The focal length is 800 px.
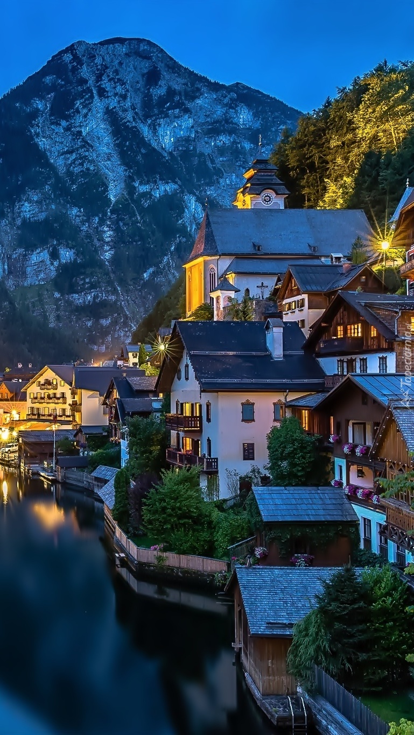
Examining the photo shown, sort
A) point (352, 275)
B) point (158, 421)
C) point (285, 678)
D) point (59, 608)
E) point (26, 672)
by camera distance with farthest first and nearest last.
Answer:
point (158, 421), point (352, 275), point (59, 608), point (26, 672), point (285, 678)

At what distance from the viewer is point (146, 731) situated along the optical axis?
83.9 ft

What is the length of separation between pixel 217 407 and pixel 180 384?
26.6 ft

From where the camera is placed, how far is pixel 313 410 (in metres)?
40.4

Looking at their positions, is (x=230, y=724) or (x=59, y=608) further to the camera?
(x=59, y=608)

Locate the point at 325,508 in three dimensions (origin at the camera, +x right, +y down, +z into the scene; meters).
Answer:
(5.25, 6.24, 35.12)

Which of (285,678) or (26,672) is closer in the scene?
(285,678)

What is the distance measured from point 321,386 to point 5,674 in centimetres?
2449

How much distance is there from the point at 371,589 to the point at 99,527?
3615 cm

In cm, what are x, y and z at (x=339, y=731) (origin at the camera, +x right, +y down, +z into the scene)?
(347, 955, 2084)

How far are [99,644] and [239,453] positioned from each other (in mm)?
14637

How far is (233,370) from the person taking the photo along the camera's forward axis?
46.5 metres

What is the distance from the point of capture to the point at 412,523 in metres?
22.6

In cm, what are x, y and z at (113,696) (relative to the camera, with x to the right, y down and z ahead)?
(-333, 1177, 2842)

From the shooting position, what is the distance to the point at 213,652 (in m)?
31.0

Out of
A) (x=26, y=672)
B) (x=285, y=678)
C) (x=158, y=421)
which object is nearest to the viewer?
(x=285, y=678)

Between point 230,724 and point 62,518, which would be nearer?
point 230,724

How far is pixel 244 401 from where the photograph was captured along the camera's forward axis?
45406 millimetres

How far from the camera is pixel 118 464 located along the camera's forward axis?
3059 inches

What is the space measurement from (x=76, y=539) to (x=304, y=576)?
30.2 metres

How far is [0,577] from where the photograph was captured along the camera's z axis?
1767 inches

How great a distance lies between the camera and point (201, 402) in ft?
156

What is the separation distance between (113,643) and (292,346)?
22618 mm
